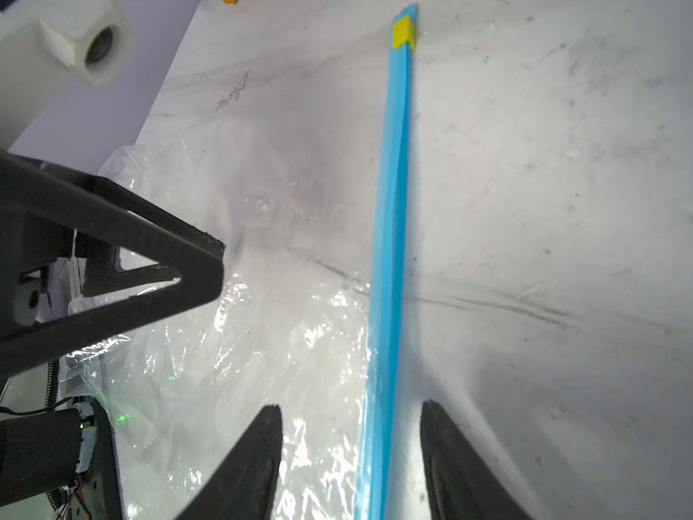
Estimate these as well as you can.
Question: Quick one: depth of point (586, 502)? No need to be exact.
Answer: about 9 centimeters

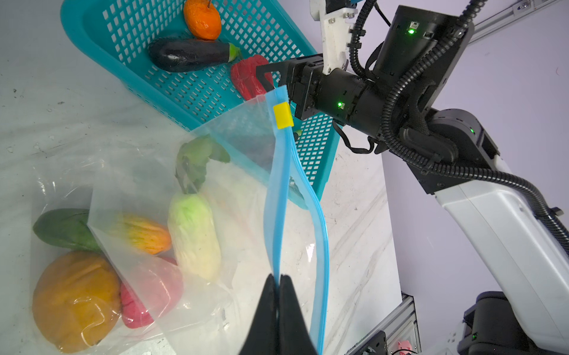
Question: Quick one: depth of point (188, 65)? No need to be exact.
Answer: about 30 centimeters

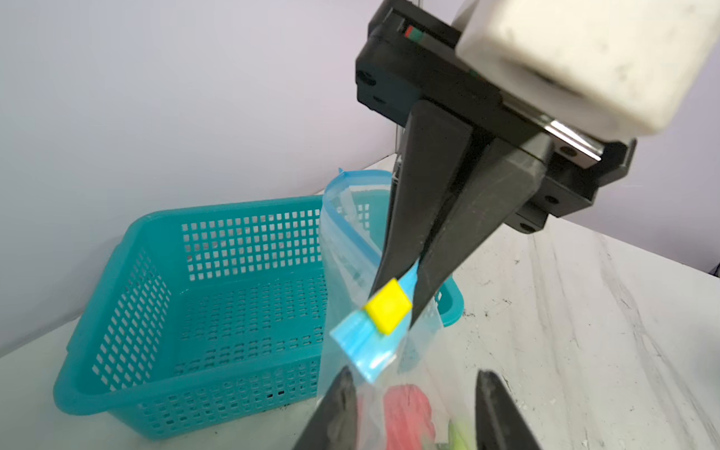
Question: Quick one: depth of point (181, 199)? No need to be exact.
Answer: about 61 centimeters

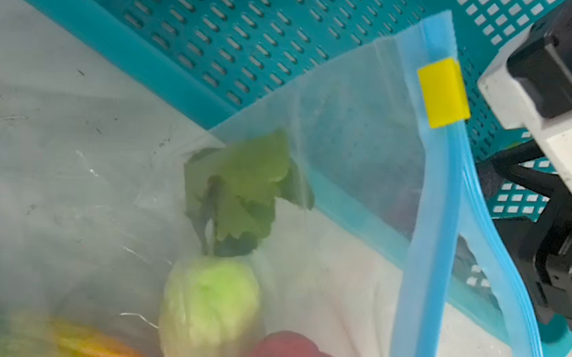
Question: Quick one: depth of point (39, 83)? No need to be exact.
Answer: about 29 centimeters

